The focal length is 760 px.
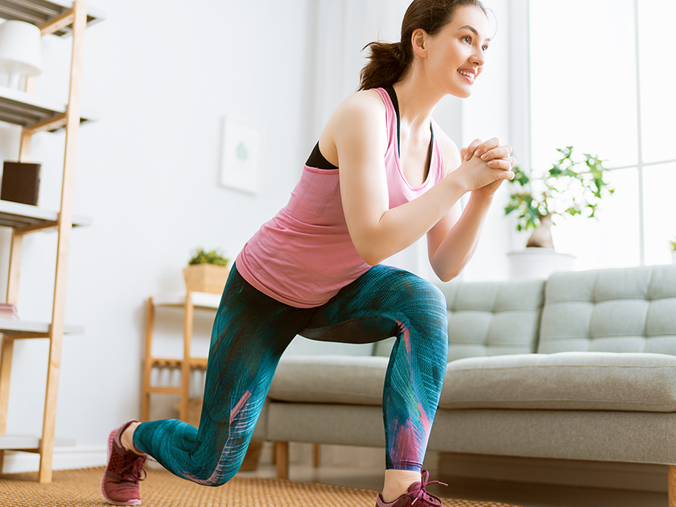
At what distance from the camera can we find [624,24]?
3660mm

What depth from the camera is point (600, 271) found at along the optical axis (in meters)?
2.78

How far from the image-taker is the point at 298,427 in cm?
266

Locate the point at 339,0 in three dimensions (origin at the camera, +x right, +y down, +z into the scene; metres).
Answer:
(0.01, -1.43, 4.31)

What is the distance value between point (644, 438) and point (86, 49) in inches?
103

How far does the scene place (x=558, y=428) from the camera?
2.05 m

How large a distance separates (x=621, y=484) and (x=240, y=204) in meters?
2.17

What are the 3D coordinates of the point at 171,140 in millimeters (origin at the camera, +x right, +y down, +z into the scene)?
(-767, -522, 3533)

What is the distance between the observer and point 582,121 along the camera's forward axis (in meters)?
3.75

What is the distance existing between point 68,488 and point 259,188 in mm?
1997

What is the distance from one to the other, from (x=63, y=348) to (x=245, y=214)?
117 cm

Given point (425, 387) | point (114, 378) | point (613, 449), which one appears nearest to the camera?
point (425, 387)

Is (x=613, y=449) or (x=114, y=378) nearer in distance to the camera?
(x=613, y=449)

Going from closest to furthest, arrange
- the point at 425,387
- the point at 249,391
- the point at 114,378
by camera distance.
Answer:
the point at 425,387
the point at 249,391
the point at 114,378

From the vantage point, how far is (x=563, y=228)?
371 centimetres

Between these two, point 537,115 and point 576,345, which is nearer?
point 576,345

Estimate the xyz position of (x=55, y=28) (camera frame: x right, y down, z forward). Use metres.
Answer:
(-1.08, -0.86, 2.91)

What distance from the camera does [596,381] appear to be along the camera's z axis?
6.47 ft

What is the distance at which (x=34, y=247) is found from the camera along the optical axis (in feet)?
9.72

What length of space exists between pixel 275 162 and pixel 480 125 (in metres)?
1.09

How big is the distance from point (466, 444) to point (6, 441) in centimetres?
145

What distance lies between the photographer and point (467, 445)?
7.36 feet

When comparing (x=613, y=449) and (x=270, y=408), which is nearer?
(x=613, y=449)
